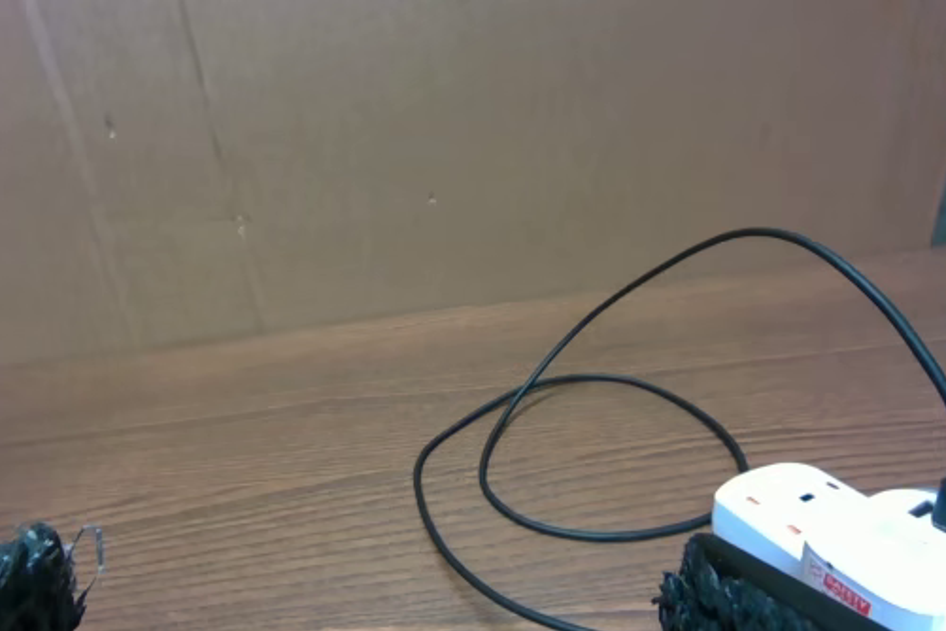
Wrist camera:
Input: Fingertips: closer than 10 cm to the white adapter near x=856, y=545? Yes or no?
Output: No.
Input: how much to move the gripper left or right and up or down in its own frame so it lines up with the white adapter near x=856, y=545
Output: 18.8 cm right; 10.5 cm down.
